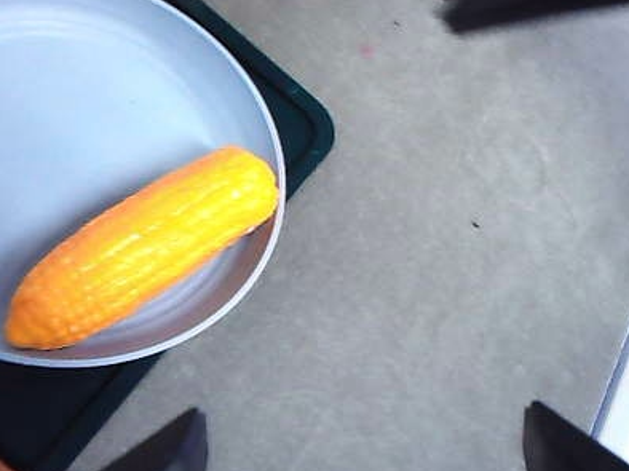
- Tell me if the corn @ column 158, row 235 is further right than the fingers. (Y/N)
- N
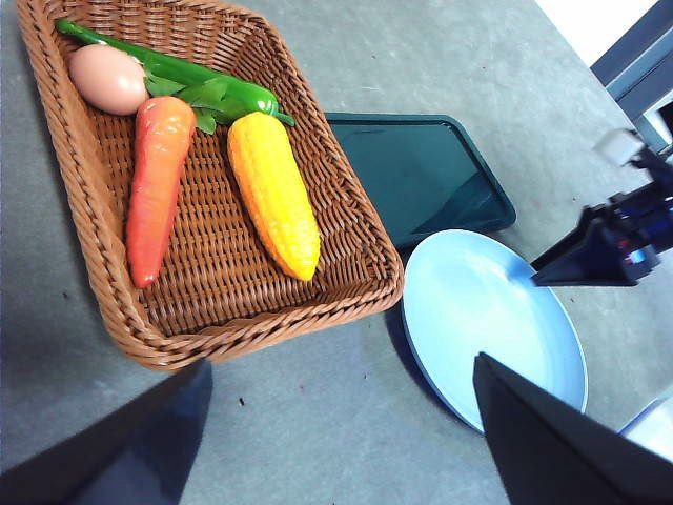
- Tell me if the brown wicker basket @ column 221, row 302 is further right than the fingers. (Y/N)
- N
